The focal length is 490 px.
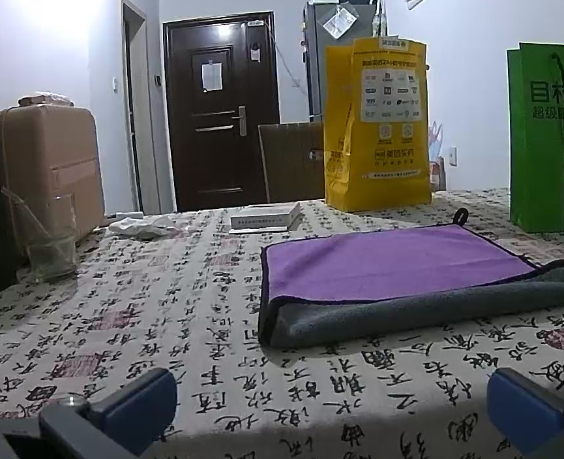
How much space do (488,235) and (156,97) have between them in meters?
4.659

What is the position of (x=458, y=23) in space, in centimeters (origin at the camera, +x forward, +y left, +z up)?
(200.3, -78.8, 96.4)

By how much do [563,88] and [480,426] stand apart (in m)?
0.529

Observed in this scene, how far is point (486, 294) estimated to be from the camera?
37.5cm

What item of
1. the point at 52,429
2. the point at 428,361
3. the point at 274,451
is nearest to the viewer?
the point at 52,429

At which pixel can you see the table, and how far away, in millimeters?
(141,338), 399 millimeters

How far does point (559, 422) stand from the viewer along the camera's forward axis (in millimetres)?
85

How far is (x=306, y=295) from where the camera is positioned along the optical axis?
0.460 m

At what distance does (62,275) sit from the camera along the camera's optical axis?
0.609 meters

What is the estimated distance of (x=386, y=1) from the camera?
3.159m

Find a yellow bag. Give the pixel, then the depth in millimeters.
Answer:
(379,125), 831 millimeters

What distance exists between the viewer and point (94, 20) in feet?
9.659

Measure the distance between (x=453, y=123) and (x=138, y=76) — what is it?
3.166m

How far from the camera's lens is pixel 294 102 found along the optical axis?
4.889m

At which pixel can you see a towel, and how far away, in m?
[401, 280], 0.477 m

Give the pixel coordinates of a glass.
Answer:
[50, 235]

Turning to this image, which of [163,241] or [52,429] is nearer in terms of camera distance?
[52,429]

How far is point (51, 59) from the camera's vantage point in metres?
2.790

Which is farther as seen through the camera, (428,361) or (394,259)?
(394,259)

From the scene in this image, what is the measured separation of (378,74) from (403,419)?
0.674m

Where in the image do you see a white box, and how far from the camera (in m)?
[263, 216], 0.788 m

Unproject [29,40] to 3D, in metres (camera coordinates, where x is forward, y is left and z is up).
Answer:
(2.750, 1.696, 1.249)
